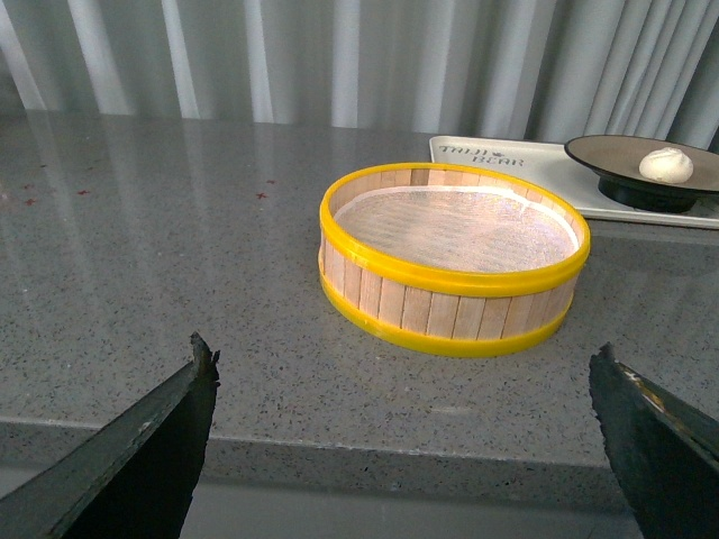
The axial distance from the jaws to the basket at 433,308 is 168 mm.
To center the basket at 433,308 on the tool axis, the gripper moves 40 mm to the right and 97 mm down.
